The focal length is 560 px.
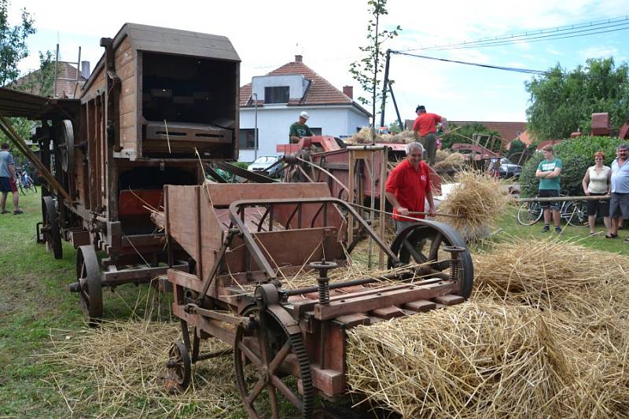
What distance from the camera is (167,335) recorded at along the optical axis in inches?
202

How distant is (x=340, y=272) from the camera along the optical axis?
4.20 meters

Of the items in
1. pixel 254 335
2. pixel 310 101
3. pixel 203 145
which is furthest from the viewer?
pixel 310 101

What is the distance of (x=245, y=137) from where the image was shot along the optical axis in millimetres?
35531

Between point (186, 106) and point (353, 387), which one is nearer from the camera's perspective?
point (353, 387)

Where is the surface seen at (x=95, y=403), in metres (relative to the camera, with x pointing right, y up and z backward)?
(-1.55, -1.37, -3.93)

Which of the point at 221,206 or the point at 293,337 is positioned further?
the point at 221,206

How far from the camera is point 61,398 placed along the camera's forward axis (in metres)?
4.02

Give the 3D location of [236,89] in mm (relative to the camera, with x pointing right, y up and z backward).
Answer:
(-848, 1304, -6031)

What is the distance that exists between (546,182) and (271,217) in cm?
811

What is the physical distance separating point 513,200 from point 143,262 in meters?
4.69

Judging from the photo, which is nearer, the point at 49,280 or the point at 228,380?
the point at 228,380

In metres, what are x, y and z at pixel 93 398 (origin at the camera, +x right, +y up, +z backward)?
(-1.60, -1.38, -4.04)

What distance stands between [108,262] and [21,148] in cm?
257

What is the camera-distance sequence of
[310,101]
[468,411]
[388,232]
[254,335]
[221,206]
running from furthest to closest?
1. [310,101]
2. [388,232]
3. [221,206]
4. [254,335]
5. [468,411]

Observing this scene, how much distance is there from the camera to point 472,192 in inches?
278

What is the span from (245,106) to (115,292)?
2939 centimetres

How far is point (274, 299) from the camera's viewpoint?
9.80 ft

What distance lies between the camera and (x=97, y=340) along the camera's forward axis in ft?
16.6

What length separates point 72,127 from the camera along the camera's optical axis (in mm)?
7367

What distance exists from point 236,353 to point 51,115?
6.27m

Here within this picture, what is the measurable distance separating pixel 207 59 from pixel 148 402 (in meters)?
3.39

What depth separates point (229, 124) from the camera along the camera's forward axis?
20.0 feet
